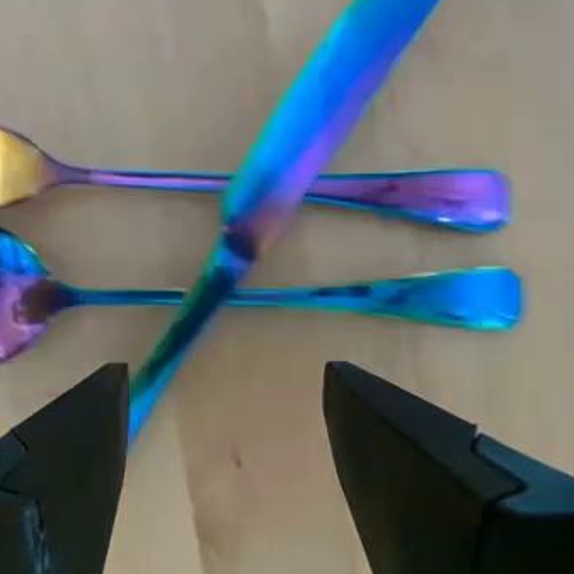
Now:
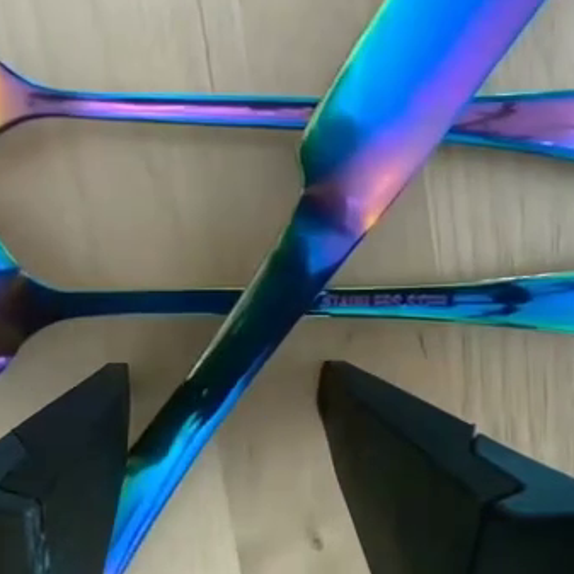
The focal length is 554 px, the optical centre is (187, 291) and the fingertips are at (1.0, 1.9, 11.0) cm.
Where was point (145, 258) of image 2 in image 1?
[130, 269]
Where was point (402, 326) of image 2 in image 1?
[290, 312]
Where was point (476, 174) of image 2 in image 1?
[332, 222]
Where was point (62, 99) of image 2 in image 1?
[80, 173]
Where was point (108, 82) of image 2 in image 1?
[110, 163]
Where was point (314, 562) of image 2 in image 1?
[236, 477]
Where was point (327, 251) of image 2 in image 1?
[235, 269]
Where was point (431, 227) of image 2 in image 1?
[306, 252]
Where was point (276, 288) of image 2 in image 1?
[205, 291]
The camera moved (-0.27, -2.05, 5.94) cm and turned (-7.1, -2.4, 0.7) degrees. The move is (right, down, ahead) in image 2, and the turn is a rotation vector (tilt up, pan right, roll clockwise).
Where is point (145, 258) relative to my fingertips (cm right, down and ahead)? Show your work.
Same point in image 1: (130, 269)
Lens distortion: small
Corrected for the turn = (130, 269) rotated by (7.1, 2.4, -0.7) degrees = (152, 200)
Parallax in y = 200 − 258 = -58 px
Pixels from centre = 200 − 291 = -91 px
Depth = (focal length × move down − pixels from centre × move ahead) / parallax = (554 × (-2.05) − (-91) × 5.94) / (-58) = (-1135.7 − (-540.54)) / (-58) = -595.16 / (-58) = 10.3 cm
Right of the camera = (x − centre x) × depth / focal length = (145 − 187) × 10.3 / 554 = -0.8 cm
Down from the camera = (y − centre y) × depth / focal length = (258 − 291) × 10.3 / 554 = -0.6 cm
From the fingertips = (right, down, depth) − fingertips = (-0.8, -0.6, 10.3) − (1.0, 1.9, 11.0) = (-1.8, -2.5, -0.7) cm
Between the fingers? no
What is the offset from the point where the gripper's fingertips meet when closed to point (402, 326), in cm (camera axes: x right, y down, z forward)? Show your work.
Same point in image 1: (290, 312)
Lens distortion: small
Corrected for the turn = (290, 312) rotated by (7.1, 2.4, -0.7) degrees = (314, 242)
Parallax in x = 314 − 402 = -88 px
Pixels from centre = 314 − 187 = 127 px
Depth = (focal length × move right − pixels from centre × move ahead) / parallax = (554 × (-0.27) − 127 × 5.94) / (-88) = (-149.58 − 754.38) / (-88) = -903.96 / (-88) = 10.3 cm
Right of the camera = (x − centre x) × depth / focal length = (402 − 187) × 10.3 / 554 = 4.0 cm
Down from the camera = (y − centre y) × depth / focal length = (326 − 291) × 10.3 / 554 = 0.7 cm
From the fingertips = (right, down, depth) − fingertips = (4.0, 0.7, 10.3) − (1.0, 1.9, 11.0) = (3.0, -1.2, -0.7) cm
Between the fingers? maybe
